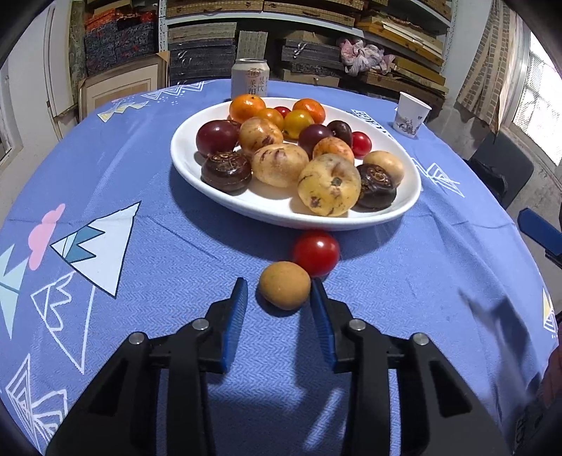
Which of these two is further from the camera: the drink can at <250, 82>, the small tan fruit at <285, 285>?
the drink can
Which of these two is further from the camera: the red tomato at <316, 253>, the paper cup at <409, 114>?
the paper cup
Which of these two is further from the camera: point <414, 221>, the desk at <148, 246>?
point <414, 221>
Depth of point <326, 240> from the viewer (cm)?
approximately 13.0 centimeters
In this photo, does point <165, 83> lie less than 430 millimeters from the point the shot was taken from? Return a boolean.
false
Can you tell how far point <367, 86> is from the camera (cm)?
approximately 104.9 centimeters
